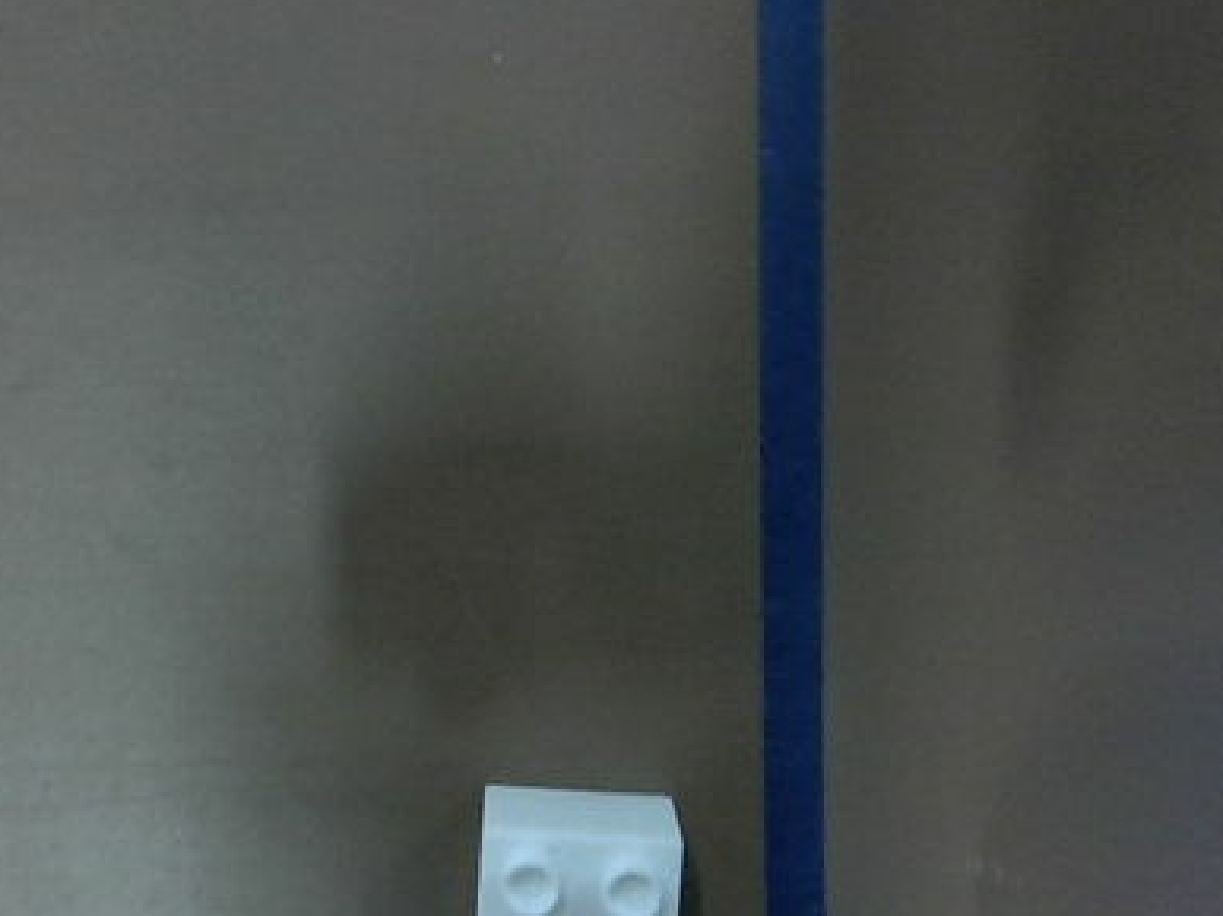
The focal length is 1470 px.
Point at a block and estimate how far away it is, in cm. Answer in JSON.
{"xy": [581, 870], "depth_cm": 24.2}
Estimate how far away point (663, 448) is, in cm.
23.8
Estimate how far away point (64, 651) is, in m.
0.25
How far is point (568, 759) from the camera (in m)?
0.25
